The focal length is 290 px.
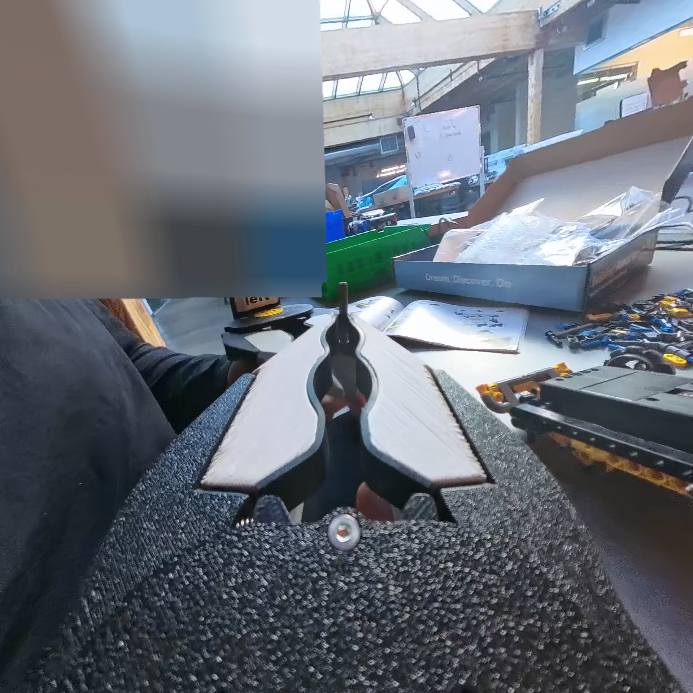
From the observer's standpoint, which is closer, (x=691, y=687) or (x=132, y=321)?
(x=691, y=687)

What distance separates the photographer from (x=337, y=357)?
18.0 centimetres

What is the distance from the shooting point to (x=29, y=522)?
13.3 cm

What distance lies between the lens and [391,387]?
0.297ft

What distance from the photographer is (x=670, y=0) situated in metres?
4.211

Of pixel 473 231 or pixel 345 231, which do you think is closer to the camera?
pixel 473 231

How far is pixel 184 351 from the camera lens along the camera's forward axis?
2.769m

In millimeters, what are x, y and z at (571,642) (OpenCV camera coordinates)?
(31, 41, 40)

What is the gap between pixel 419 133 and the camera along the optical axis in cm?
281.6

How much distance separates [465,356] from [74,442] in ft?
1.121

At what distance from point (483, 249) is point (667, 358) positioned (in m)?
0.311

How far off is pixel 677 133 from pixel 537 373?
61.0 cm

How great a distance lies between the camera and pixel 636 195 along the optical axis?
0.386 m

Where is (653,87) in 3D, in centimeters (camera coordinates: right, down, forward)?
(156.6, -131.9, 148.3)

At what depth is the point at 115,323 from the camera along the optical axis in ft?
1.211

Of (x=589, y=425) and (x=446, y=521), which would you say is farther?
(x=589, y=425)

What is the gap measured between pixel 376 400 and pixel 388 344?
0.103 feet
